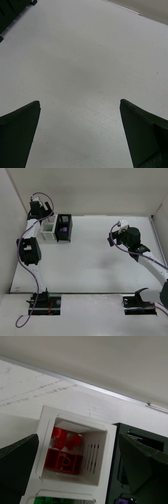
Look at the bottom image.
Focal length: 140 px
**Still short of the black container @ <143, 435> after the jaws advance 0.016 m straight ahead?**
yes

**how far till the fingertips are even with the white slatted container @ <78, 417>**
In the gripper's forward direction, the gap from the tips to the white slatted container @ <78, 417> measures 38 mm.

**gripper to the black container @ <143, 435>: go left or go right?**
Relative to my fingers, the black container @ <143, 435> is on my right.

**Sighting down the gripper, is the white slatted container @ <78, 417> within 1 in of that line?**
yes

